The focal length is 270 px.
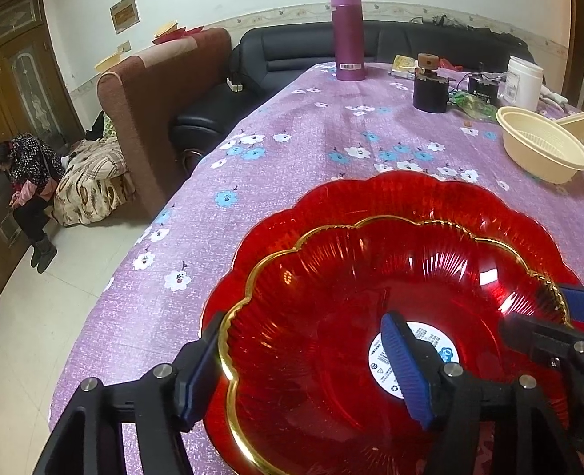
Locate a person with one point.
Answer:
[27, 175]

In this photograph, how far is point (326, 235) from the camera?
0.501 feet

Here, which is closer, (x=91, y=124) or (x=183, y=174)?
(x=183, y=174)

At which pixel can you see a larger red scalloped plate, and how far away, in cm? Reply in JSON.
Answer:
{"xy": [398, 197], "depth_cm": 16.3}

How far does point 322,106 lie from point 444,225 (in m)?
0.30

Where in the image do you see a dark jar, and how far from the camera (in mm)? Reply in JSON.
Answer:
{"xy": [430, 93], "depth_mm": 339}

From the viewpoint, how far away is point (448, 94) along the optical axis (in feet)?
1.11

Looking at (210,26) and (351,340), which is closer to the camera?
(351,340)

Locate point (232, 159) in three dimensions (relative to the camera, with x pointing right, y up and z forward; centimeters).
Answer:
(-6.6, 8.5, 28.8)

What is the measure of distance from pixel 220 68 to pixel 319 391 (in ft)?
5.99

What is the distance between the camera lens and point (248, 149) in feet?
0.98

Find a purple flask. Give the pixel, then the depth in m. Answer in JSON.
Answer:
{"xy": [348, 33], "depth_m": 0.435}

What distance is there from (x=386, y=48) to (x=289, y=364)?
1.55 metres

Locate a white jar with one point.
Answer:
(525,82)

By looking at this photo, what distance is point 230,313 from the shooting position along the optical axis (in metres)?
0.11

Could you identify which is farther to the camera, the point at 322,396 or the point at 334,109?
the point at 334,109

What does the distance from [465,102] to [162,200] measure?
1380mm

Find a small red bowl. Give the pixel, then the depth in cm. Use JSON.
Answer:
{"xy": [331, 299], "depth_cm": 14.8}

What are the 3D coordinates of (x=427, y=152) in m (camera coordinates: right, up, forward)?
(0.153, 0.097, 0.272)

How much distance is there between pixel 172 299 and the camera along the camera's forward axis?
17.6 cm

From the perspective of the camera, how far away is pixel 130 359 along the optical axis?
14.3cm

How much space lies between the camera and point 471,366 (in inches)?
4.32

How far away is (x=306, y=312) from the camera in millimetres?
140
